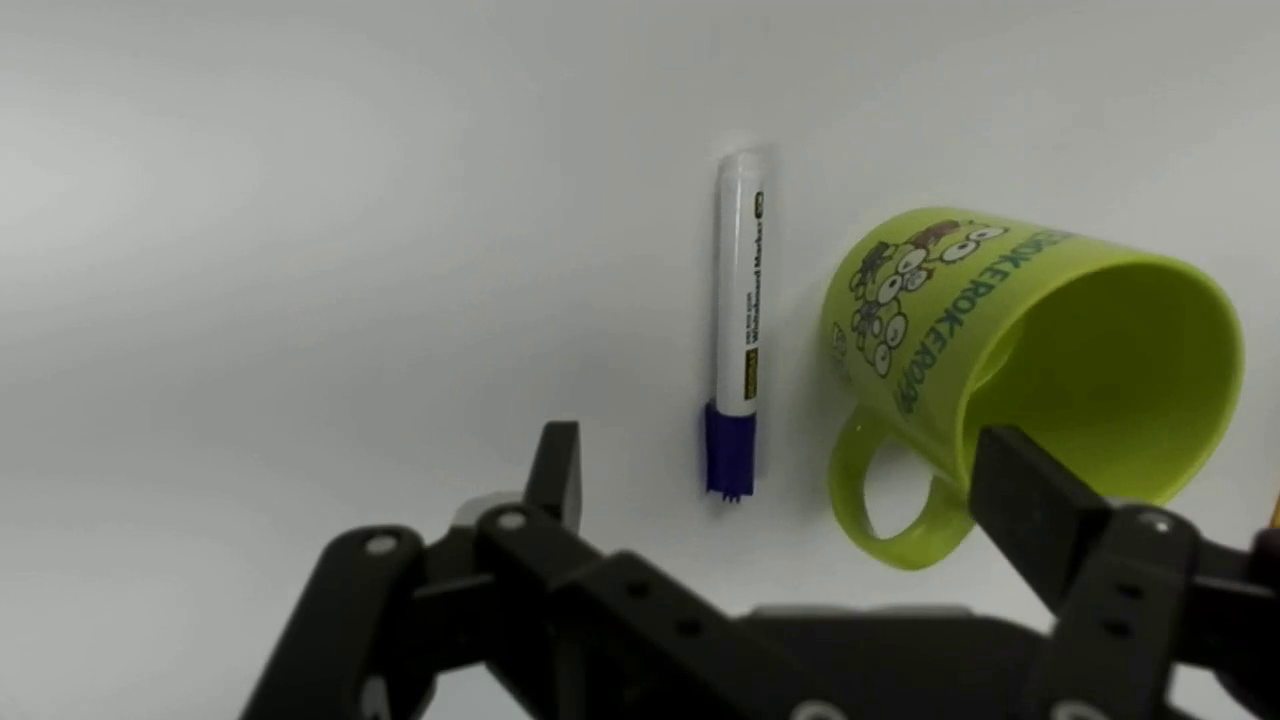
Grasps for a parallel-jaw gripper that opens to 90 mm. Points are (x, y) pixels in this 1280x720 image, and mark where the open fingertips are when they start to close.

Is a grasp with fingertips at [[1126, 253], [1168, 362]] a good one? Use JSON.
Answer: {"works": false, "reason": "too_narrow"}

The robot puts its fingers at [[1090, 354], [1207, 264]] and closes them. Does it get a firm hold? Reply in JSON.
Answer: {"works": true}

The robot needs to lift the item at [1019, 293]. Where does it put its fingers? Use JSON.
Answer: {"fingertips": [[1050, 223], [1072, 487]]}

